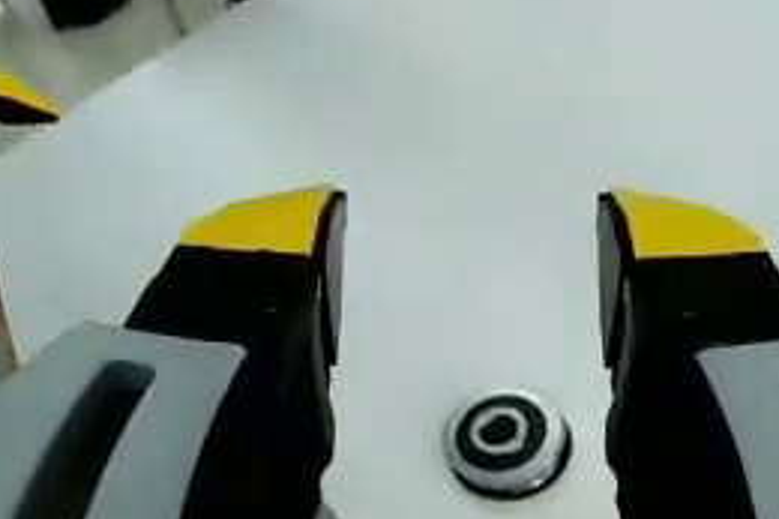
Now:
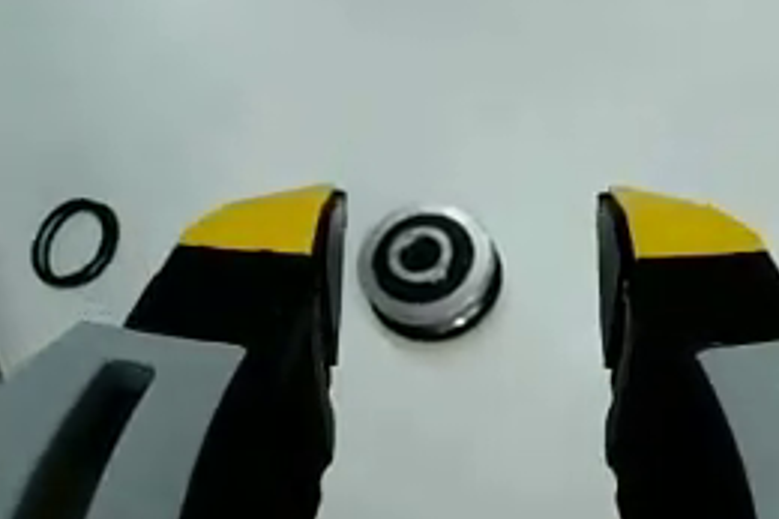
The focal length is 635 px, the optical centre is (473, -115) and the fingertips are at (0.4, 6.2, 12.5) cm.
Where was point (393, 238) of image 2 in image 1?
[474, 417]
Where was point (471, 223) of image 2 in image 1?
[544, 402]
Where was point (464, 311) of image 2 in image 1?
[539, 474]
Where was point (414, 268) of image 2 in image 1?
[493, 441]
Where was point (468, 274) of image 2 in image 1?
[542, 445]
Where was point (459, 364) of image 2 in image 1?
[534, 515]
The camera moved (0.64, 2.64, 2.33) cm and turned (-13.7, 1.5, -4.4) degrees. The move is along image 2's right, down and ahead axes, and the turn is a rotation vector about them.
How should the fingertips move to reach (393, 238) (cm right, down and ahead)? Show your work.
Same point in image 1: (474, 417)
Lens distortion: too large to triangulate
Depth: about 17.0 cm
Right of the camera: about -2.4 cm
Down from the camera: about 10.7 cm
From the fingertips = (right, down, depth) - fingertips = (-2.4, 10.7, 17.0) - (0.4, 6.2, 12.5) = (-2.8, 4.5, 4.5) cm
Between the fingers? no
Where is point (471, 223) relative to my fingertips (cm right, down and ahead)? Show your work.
Same point in image 1: (544, 402)
Lens distortion: too large to triangulate
Depth: about 17.1 cm
Right of the camera: about 0.0 cm
Down from the camera: about 10.1 cm
From the fingertips = (right, down, depth) - fingertips = (0.0, 10.1, 17.1) - (0.4, 6.2, 12.5) = (-0.4, 3.9, 4.6) cm
Between the fingers? no
